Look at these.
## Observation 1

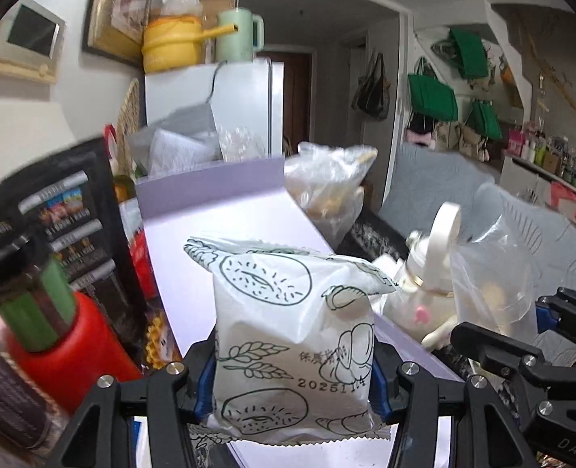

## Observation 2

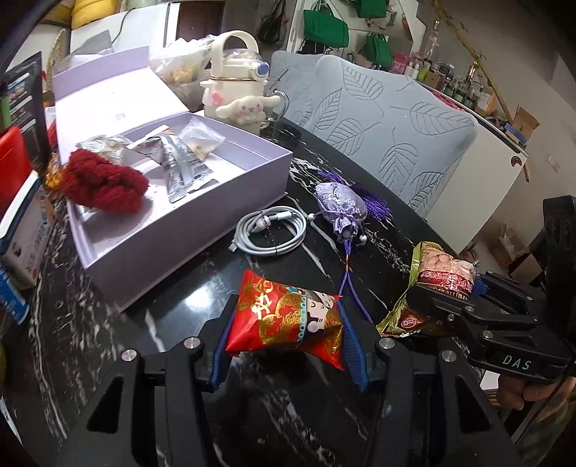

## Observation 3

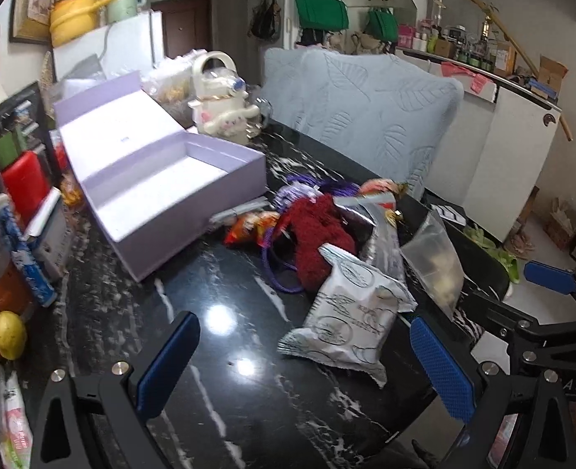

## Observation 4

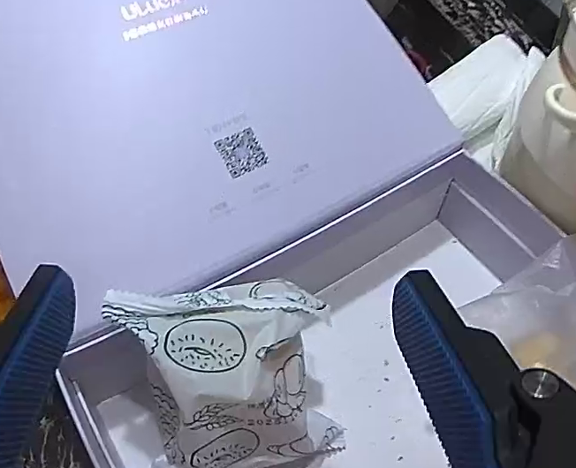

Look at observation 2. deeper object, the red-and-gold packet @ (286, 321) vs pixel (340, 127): pixel (340, 127)
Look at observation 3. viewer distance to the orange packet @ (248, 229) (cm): 26
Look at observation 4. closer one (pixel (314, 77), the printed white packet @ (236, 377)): printed white packet @ (236, 377)
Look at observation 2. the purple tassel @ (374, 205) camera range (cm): 28
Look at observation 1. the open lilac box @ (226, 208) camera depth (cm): 34
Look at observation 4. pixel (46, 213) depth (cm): 20
